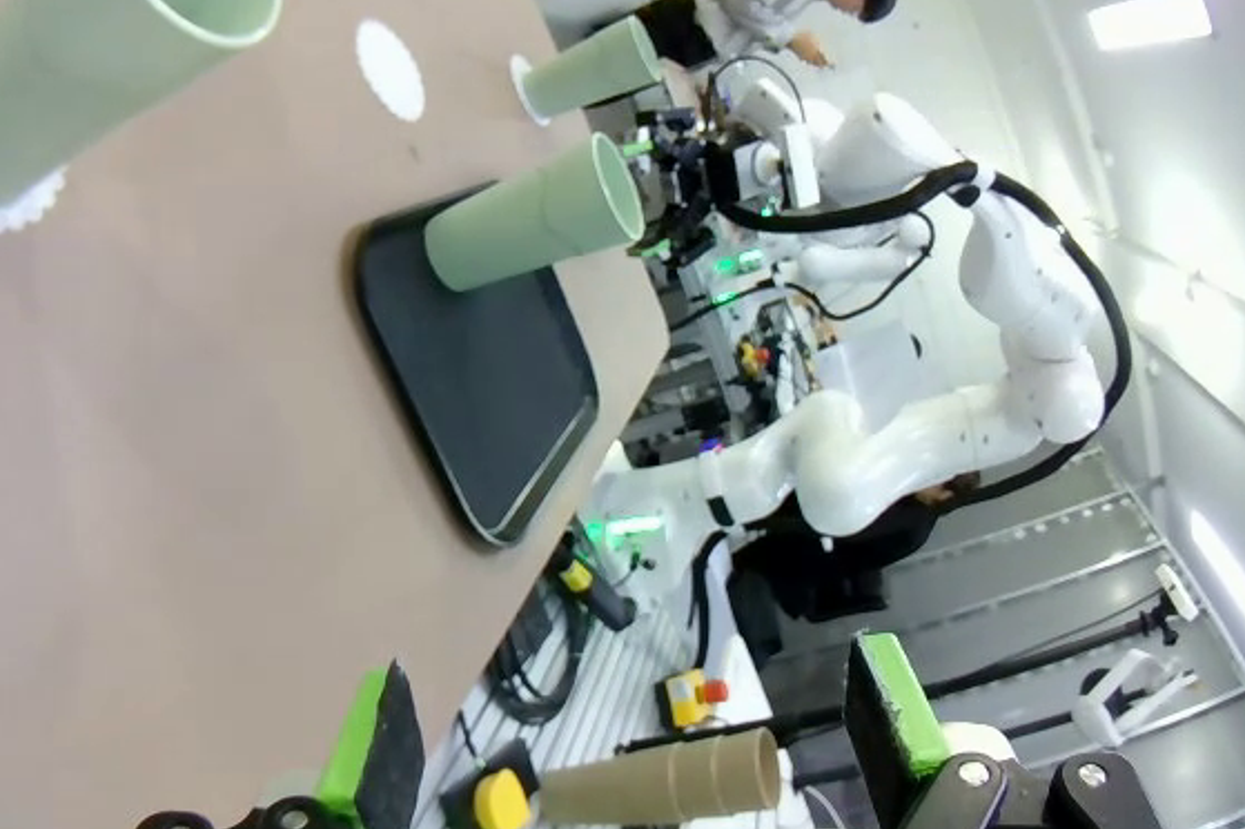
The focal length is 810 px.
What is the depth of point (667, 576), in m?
1.131
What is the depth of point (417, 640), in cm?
48.3
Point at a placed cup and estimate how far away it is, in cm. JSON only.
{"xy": [566, 208], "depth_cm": 56.9}
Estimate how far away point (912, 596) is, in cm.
417.8
